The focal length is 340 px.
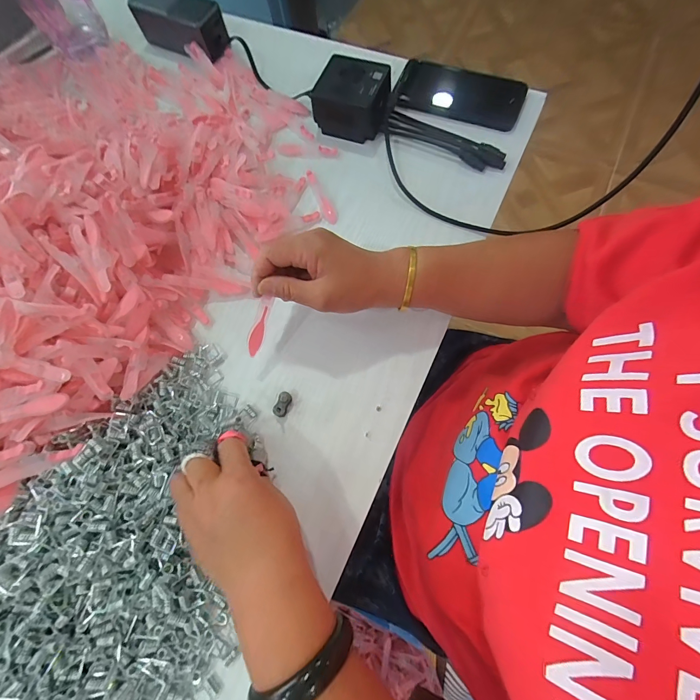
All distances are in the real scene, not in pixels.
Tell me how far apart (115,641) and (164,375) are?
0.210 metres

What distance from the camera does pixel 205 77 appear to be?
47.2cm

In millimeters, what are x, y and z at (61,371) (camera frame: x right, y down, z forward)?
(-231, 17, 274)

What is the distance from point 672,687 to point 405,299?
261 millimetres

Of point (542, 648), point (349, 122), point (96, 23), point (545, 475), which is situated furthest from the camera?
point (96, 23)

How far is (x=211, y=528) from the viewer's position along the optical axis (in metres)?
0.241

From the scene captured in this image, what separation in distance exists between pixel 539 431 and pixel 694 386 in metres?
0.087

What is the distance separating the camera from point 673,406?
18.6cm

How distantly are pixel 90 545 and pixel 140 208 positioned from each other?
1.021 ft

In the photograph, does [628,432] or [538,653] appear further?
[628,432]

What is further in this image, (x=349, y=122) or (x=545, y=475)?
(x=349, y=122)

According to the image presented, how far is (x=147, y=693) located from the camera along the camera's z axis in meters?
0.260

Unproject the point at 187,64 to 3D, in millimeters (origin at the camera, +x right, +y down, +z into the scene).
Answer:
(-234, -411, 491)

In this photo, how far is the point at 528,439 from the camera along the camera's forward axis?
0.248 meters

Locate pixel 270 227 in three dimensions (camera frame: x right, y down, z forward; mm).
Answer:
(-88, -134, 375)

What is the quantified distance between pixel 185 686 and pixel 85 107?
0.680 metres

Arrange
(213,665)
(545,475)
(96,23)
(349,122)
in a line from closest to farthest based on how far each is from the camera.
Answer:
(545,475)
(213,665)
(349,122)
(96,23)

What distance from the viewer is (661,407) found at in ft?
0.623

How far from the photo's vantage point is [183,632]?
0.269m

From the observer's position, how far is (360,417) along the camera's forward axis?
12.83 inches

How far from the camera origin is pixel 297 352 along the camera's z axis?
348 millimetres

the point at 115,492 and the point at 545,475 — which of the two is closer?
the point at 545,475

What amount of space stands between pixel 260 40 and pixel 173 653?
0.723m
